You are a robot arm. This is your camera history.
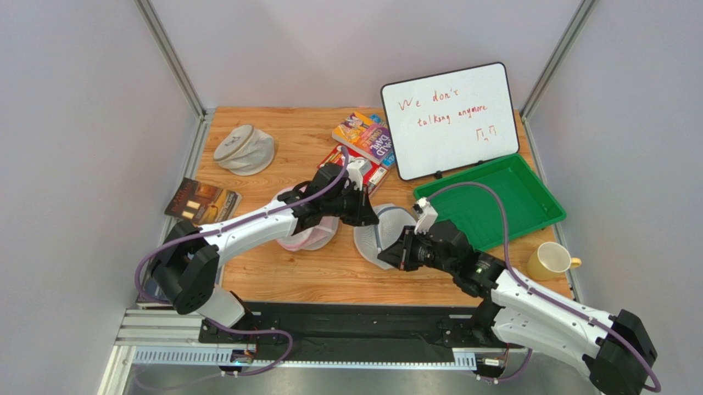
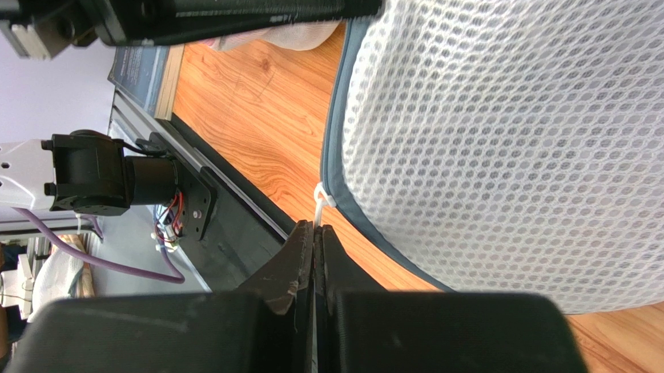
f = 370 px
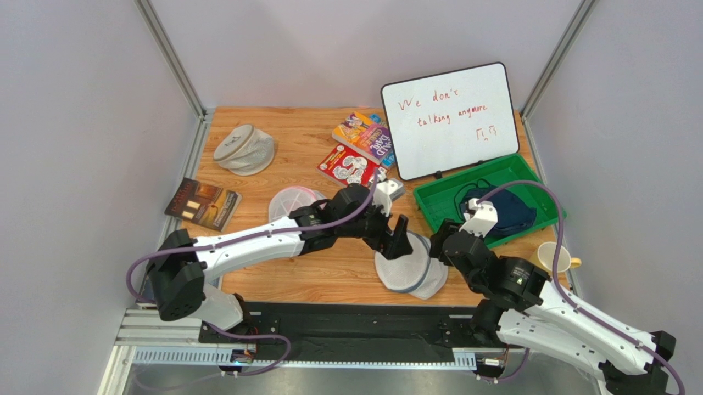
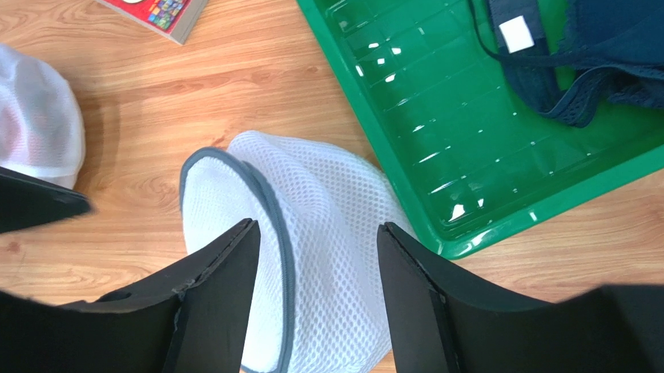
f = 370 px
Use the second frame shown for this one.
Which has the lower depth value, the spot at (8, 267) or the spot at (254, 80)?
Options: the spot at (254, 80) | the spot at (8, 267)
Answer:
the spot at (254, 80)
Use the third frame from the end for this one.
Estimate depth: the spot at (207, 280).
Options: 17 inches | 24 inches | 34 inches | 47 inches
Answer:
17 inches
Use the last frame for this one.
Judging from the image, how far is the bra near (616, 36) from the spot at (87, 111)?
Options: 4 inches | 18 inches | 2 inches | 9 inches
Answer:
18 inches
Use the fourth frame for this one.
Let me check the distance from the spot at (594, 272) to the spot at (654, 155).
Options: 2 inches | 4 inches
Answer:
4 inches
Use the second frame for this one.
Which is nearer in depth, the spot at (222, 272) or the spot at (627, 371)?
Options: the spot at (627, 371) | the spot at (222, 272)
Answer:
the spot at (627, 371)
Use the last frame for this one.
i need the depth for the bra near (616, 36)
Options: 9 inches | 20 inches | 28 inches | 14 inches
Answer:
9 inches
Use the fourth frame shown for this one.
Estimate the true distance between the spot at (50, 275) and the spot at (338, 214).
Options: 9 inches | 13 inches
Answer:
13 inches
